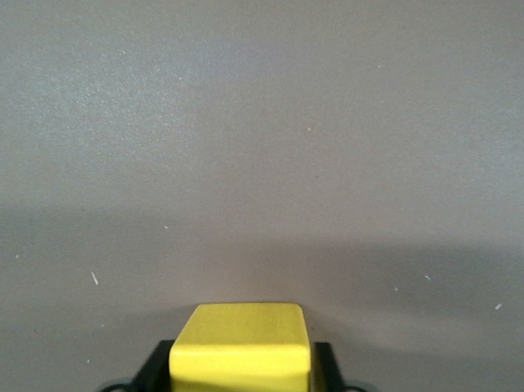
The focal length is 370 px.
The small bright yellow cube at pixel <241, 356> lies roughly 4.0 cm from the fingertips.
